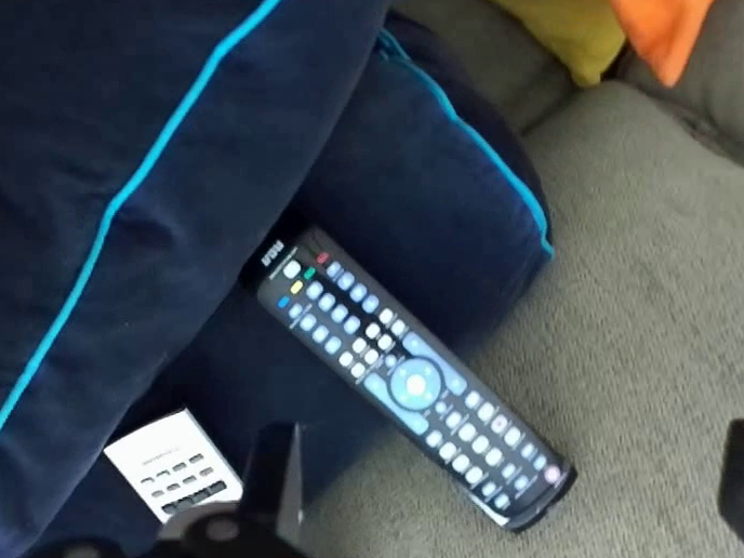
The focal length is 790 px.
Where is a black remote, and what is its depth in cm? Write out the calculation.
Location: (310, 284)
Edge pixels: (376, 405), (437, 341)
Apparent size = sqrt((437 - 376)^2 + (405 - 341)^2) = 88 px
Physical size ≈ 4.6 cm
Depth = focal length * physical size / apparent size = 790 * 4.6 / 88 = 41.3 cm
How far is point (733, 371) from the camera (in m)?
0.45
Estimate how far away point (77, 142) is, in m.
0.30
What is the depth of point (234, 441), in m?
0.43
